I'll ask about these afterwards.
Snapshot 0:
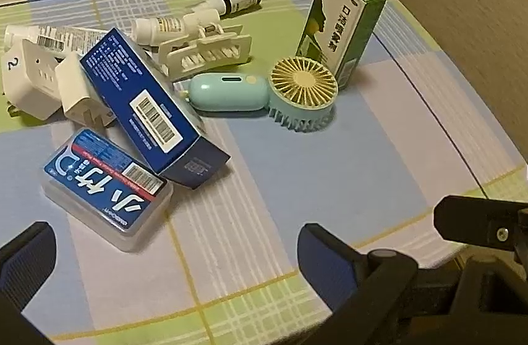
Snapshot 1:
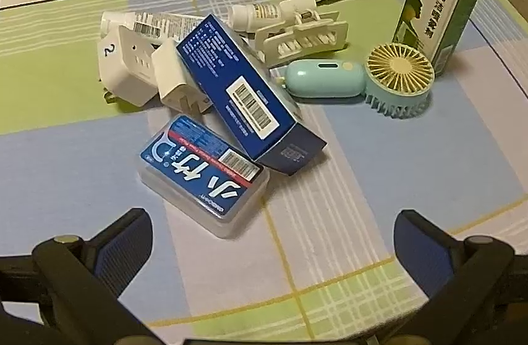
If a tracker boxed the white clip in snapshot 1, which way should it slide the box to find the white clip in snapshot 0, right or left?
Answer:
Left
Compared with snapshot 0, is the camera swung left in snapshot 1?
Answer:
Yes
